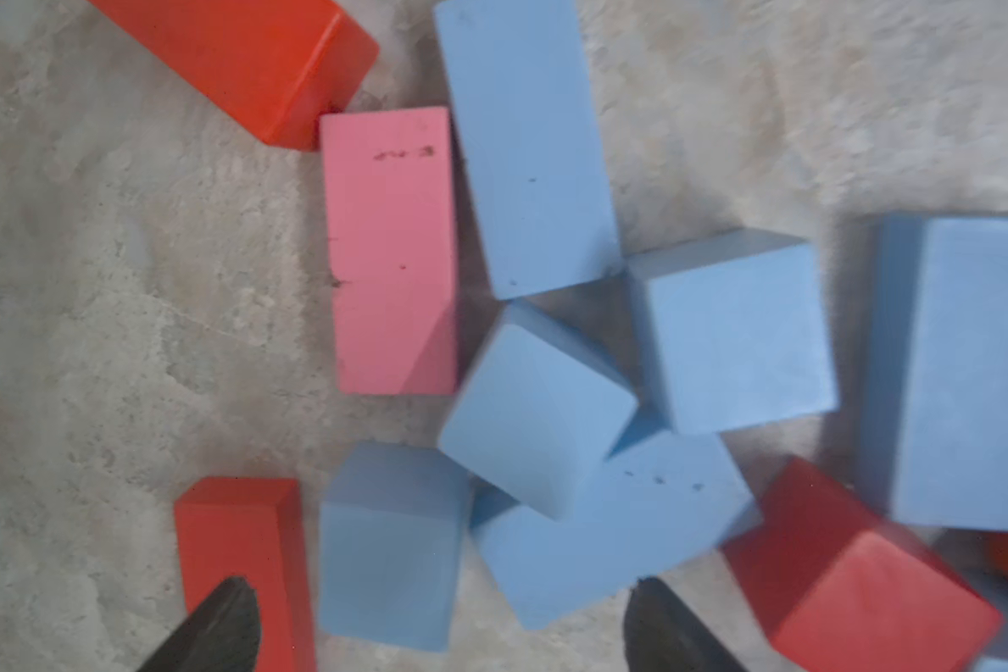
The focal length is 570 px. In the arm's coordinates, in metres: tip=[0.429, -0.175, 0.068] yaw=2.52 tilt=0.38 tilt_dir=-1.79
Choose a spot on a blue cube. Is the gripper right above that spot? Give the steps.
Blue cube: pixel (389, 544)
Where the gripper would land: (461, 525)
Offset right in the image ≈ -0.015 m
Offset up in the image ≈ -0.005 m
Image right, in the arm's axes = (cos(yaw), sin(yaw)) = (cos(2.52), sin(2.52)) = (-0.813, 0.582)
Image up, in the arm's axes = (-sin(yaw), cos(yaw)) = (-0.582, -0.813)
Move = offset right × image right + offset up × image up = -0.015 × (-0.813, 0.582) + (-0.005) × (-0.582, -0.813) = (0.015, -0.005) m
Target = tip + move = (0.429, -0.175) + (0.015, -0.005) = (0.444, -0.180) m
Distance to move = √(0.015² + (-0.005)²) = 0.016 m
Lined up (within 0.02 m)? 0.016 < 0.02, so yes
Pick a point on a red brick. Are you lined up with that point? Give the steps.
Red brick: pixel (240, 533)
Where the gripper would land: (461, 525)
Offset right in the image ≈ -0.056 m
Offset up in the image ≈ -0.013 m
Image right, in the arm's axes = (cos(yaw), sin(yaw)) = (cos(2.52), sin(2.52)) = (-0.813, 0.582)
Image up, in the arm's axes = (-sin(yaw), cos(yaw)) = (-0.582, -0.813)
Move = offset right × image right + offset up × image up = -0.056 × (-0.813, 0.582) + (-0.013) × (-0.582, -0.813) = (0.053, -0.022) m
Target = tip + move = (0.429, -0.175) + (0.053, -0.022) = (0.482, -0.197) m
Distance to move = √(0.053² + (-0.022)²) = 0.057 m
Lined up (within 0.02 m)? 0.057 ≥ 0.02, so no
